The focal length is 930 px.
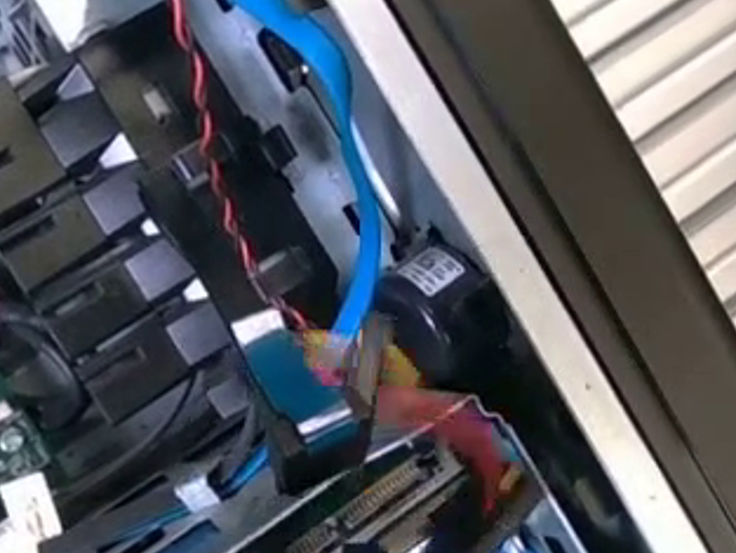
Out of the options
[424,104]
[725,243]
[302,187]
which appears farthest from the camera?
[725,243]

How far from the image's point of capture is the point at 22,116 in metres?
0.233

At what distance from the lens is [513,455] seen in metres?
0.207

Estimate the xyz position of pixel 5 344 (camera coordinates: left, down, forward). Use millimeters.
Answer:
(120, 23, 295)

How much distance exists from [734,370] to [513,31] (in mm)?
88

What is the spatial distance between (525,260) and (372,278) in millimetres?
47

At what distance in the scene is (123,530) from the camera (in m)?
0.241

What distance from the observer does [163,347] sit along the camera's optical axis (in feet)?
0.796

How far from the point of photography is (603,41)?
41.7cm

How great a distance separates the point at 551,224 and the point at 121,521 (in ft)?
0.448

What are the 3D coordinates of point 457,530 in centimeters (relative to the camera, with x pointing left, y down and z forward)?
(-1.9, 5.6, 20.6)

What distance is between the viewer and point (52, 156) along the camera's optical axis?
9.24 inches

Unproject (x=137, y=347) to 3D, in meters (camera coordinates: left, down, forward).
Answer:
(0.061, 0.019, 0.241)

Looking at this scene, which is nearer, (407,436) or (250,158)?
(407,436)

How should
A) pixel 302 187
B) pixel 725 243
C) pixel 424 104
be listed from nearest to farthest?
1. pixel 424 104
2. pixel 302 187
3. pixel 725 243

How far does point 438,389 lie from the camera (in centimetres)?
22.6

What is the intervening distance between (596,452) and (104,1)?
164 millimetres

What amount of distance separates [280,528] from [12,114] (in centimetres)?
12.6

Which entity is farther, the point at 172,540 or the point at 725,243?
the point at 725,243

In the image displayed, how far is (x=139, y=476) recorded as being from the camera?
0.274m

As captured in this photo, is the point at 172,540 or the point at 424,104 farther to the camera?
the point at 172,540

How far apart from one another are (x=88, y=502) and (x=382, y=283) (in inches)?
4.22

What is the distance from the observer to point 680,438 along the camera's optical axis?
8.12 inches
